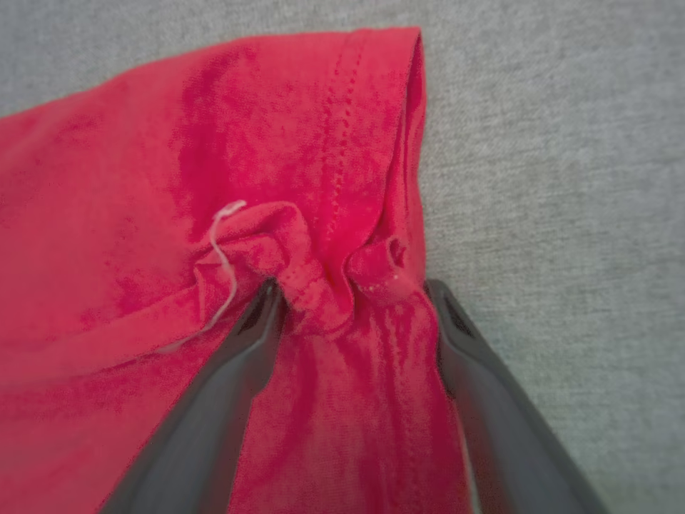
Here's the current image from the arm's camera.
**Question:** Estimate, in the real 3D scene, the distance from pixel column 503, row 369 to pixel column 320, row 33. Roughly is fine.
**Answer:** 4 inches

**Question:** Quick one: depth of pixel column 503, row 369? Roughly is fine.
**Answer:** 3 inches

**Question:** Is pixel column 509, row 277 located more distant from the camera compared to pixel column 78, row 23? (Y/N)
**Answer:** N

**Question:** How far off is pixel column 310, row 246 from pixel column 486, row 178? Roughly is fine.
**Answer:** 2 inches

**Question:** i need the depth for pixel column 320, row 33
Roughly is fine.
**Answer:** 4 inches

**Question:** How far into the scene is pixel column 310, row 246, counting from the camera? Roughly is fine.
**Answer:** 4 inches

